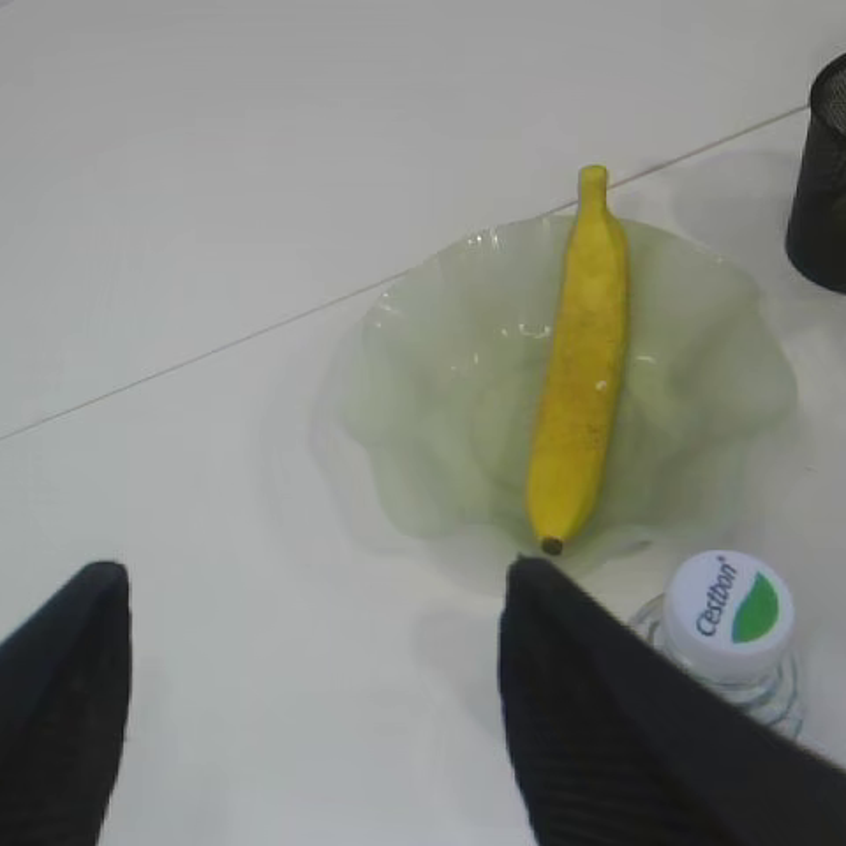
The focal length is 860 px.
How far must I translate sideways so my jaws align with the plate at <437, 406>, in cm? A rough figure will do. Right: 8 cm
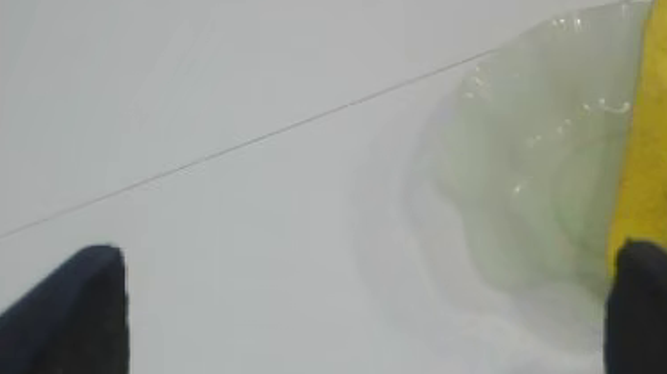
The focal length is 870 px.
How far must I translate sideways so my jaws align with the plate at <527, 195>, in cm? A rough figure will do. Right: 11 cm
